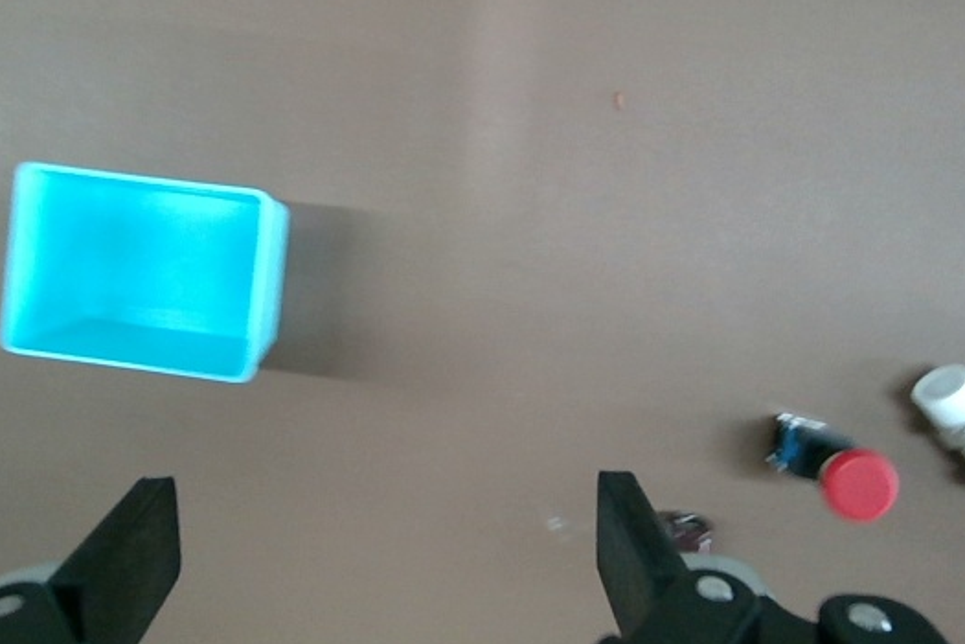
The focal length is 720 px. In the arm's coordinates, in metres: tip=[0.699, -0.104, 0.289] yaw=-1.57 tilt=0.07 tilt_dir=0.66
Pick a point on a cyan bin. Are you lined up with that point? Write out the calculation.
Cyan bin: pixel (46, 322)
Where the gripper would land: (441, 302)
Offset right in the picture ≈ -0.240 m
Offset up in the picture ≈ -0.004 m
Picture right, in the arm's axes = (cos(yaw), sin(yaw)) = (cos(-1.57), sin(-1.57)) = (0.001, -1.000)
Picture up, in the arm's axes = (-sin(yaw), cos(yaw)) = (1.000, 0.001)
Move = offset right * picture right + offset up * picture up = -0.240 * (0.001, -1.000) + (-0.004) * (1.000, 0.001) = (-0.004, 0.240) m
Target = tip + move = (0.699, -0.104) + (-0.004, 0.240) = (0.695, 0.136) m
Distance to move = sqrt((-0.004)^2 + 0.240^2) = 0.240 m
Lined up (within 0.02 m)? 0.240 >= 0.02, so no
